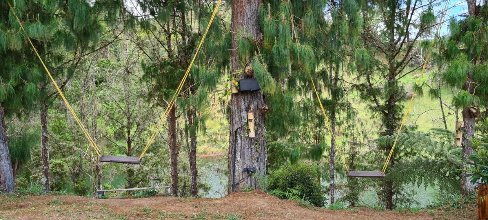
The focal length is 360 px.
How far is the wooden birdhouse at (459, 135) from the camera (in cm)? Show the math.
Edges: (460, 120), (457, 145)
Real size ≈ 32.1 cm
Size in pixels = √((460 - 457)² + (145 - 120)²) = 25 px
Depth = focal length × real size / size in pixels = 360 × 32.1 / 25 = 462.2 cm
